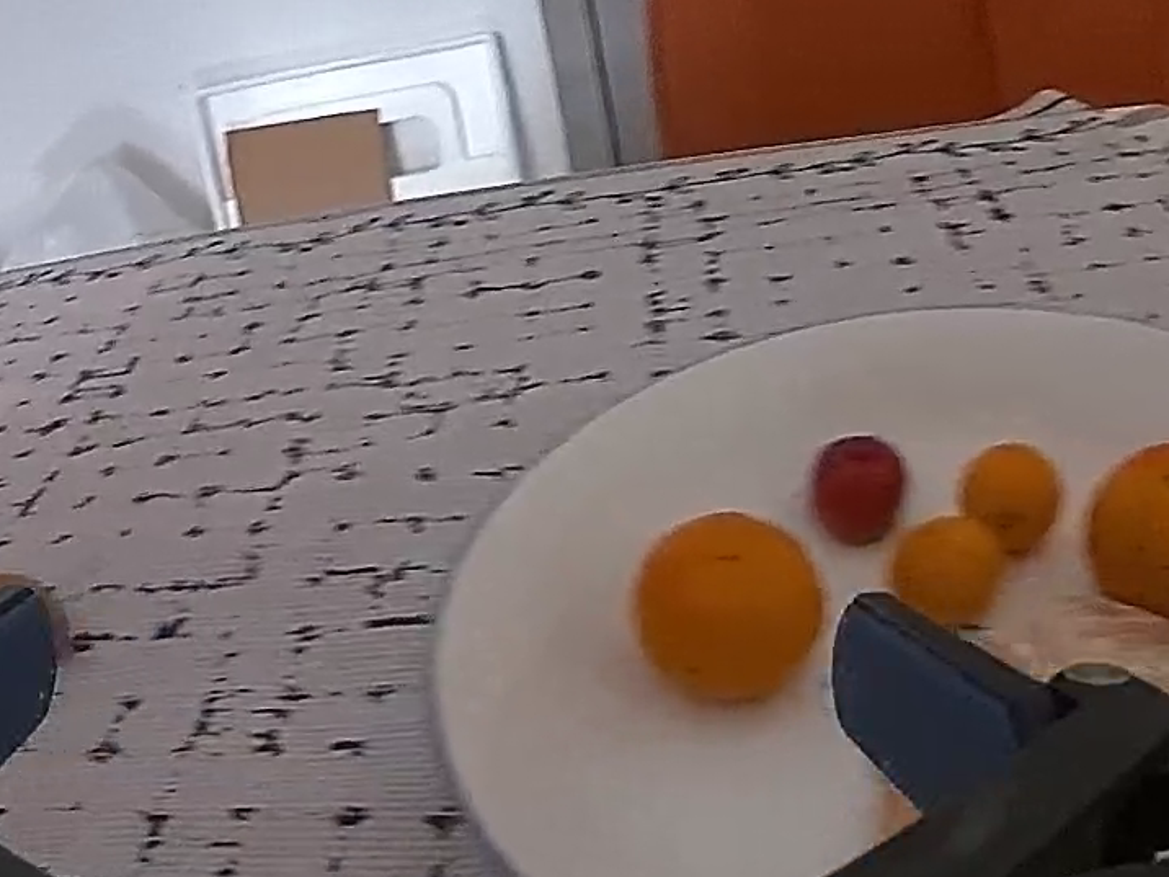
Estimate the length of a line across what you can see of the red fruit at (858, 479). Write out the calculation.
True size ≈ 2.6 cm
Edges: (837, 543), (873, 436)
Size in pixels = √((873 - 837)² + (543 - 436)²) = 113 px
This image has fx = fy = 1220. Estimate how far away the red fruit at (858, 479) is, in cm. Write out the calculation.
Depth = focal length × true size / size in pixels = 1220 × 2.6 / 113 = 28.1 cm
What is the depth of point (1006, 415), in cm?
27.5
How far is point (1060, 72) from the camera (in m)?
0.73
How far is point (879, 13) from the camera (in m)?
0.72
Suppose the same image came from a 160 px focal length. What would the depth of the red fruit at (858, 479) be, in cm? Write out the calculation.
Depth = focal length × true size / size in pixels = 160 × 2.6 / 113 = 3.7 cm
